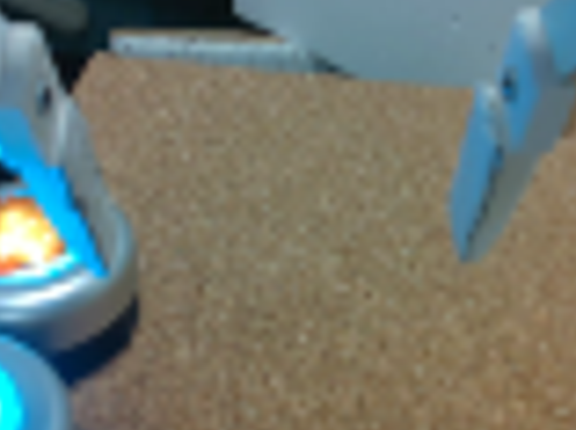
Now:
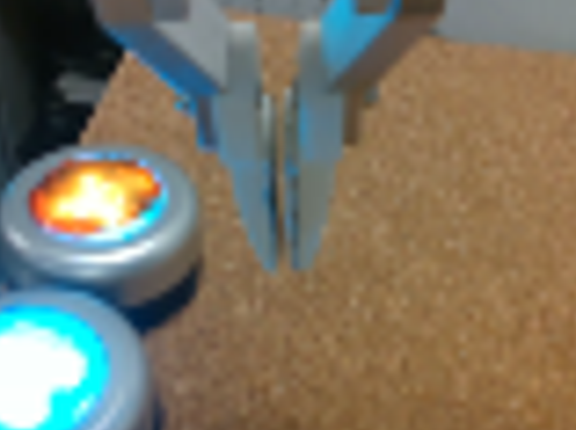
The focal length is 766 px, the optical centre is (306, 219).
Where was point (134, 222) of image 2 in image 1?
[61, 258]
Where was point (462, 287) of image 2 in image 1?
[418, 319]
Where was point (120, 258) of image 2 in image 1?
[45, 298]
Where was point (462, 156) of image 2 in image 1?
[412, 189]
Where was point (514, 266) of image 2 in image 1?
[470, 294]
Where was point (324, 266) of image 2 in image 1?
[271, 303]
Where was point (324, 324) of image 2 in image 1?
[272, 363]
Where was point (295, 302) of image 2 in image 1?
[240, 342]
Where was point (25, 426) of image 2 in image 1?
out of view
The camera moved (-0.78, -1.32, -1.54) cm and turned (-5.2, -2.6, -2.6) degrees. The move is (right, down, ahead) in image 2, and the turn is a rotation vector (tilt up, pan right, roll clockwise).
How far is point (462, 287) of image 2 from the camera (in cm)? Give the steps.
Same point in image 1: (418, 319)
Lens distortion: small
With the camera's turn undone = (418, 319) rotated by (5.2, 2.6, 2.6) degrees = (450, 255)
Parallax in y = 255 - 287 = -32 px
Pixels from centre = 255 - 219 = 36 px
Depth = (focal length * move down - pixels from centre * move ahead) / parallax = (766 * (-1.32) - 36 * (-1.54)) / (-32) = (-1011.12 - (-55.44)) / (-32) = -955.68 / (-32) = 29.9 cm
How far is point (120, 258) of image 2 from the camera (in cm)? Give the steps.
Same point in image 1: (45, 298)
Lens distortion: small
With the camera's turn undone = (45, 298) rotated by (5.2, 2.6, 2.6) degrees = (83, 217)
Parallax in y = 217 - 258 = -41 px
Pixels from centre = 217 - 219 = -2 px
Depth = (focal length * move down - pixels from centre * move ahead) / parallax = (766 * (-1.32) - (-2) * (-1.54)) / (-41) = (-1011.12 - 3.08) / (-41) = -1014.2 / (-41) = 24.7 cm
